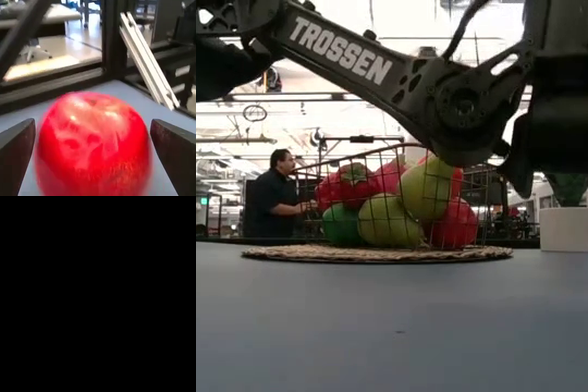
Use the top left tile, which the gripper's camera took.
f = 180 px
Measured from the fingertips, the apple @ (94, 143) is 2.0 cm away.
